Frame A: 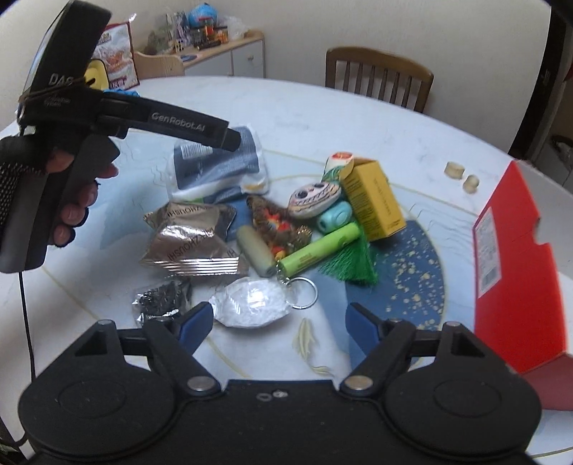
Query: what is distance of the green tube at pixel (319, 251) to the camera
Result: 23.4 cm
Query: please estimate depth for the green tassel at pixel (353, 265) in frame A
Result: 23.6 cm
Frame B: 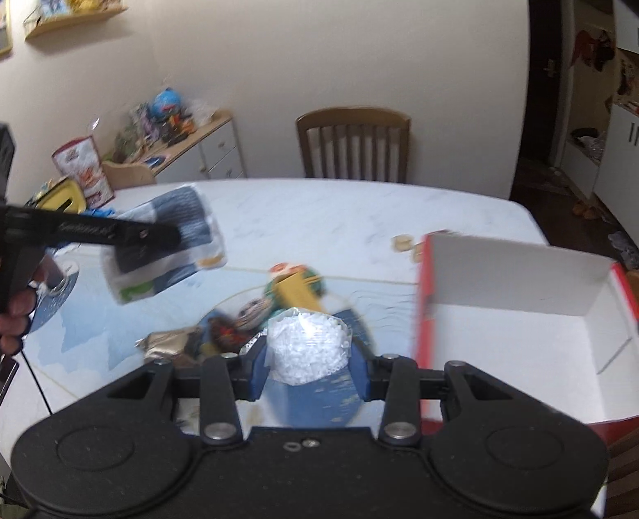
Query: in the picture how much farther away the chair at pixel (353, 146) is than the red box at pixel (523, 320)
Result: 89.8 cm
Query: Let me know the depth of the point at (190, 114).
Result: 111.8 cm
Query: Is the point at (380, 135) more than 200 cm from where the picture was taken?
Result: no
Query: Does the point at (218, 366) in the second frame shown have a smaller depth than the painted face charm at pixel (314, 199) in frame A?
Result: yes
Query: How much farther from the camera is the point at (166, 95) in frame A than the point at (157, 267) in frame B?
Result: 34.8 cm
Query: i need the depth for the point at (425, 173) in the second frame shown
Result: 129.1 cm
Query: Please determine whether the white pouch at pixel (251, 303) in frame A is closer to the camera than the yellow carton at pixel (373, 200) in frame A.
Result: yes
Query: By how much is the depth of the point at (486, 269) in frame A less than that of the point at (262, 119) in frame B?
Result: 104.6 cm
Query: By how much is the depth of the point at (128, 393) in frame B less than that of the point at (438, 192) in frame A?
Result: 25.2 cm
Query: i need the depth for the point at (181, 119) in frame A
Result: 15.2 cm
